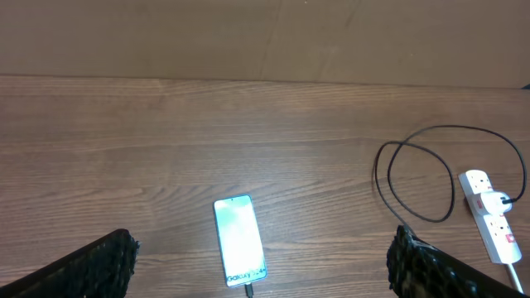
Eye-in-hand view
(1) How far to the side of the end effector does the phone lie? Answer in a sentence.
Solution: To be in line with the phone, the fingertips should slide 0.048 m left.
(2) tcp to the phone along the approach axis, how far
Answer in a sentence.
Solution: The forward offset of the phone from the gripper's fingertips along the gripper's pointing direction is 0.310 m.
